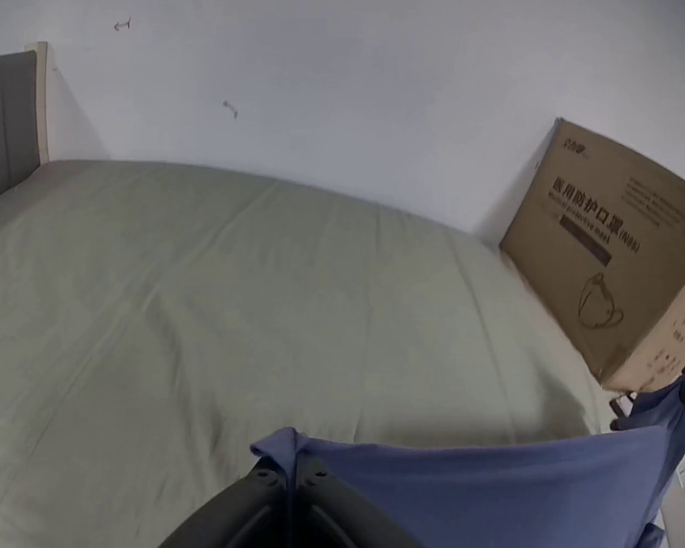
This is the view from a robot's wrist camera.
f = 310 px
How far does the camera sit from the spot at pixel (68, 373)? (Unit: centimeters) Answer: The depth of the spot at pixel (68, 373) is 20.9 centimeters.
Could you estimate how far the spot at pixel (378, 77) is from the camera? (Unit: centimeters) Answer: The z-distance from the camera to the spot at pixel (378, 77) is 71.7 centimeters.
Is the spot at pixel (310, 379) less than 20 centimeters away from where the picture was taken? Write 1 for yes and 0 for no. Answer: 0
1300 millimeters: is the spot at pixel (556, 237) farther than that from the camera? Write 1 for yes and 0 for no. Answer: 0
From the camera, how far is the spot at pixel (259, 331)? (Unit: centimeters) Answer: The camera is separated from the spot at pixel (259, 331) by 34.4 centimeters.
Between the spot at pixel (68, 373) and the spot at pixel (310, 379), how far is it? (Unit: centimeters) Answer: The Euclidean distance from the spot at pixel (310, 379) to the spot at pixel (68, 373) measures 25.2 centimeters.
